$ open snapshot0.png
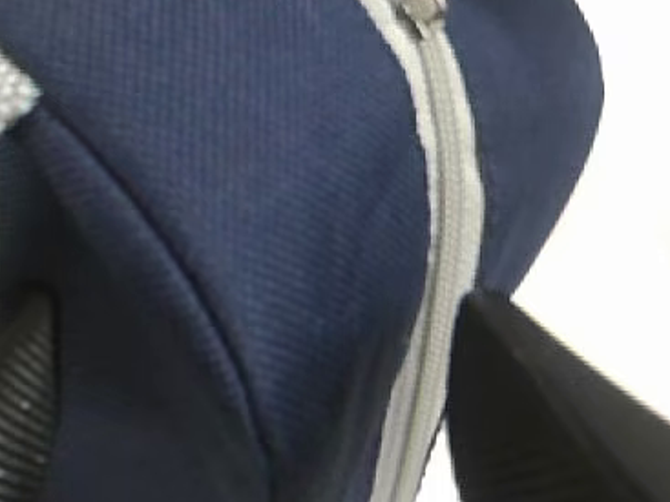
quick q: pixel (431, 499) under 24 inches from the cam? yes
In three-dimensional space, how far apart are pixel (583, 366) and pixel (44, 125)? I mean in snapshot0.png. 2.5 inches
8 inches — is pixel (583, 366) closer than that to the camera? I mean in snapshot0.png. yes
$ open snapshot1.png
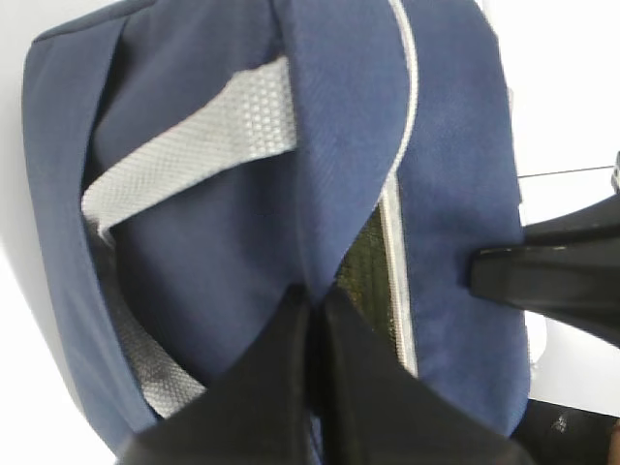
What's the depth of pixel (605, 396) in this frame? 26.7 inches
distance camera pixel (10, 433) 9.6 inches
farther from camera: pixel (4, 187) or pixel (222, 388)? pixel (4, 187)
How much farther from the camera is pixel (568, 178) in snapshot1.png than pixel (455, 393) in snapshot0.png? 18.5 inches
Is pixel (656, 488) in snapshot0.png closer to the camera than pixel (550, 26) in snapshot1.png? yes
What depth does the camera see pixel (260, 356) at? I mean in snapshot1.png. 3.3 inches
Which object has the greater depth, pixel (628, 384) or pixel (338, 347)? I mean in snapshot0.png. pixel (628, 384)
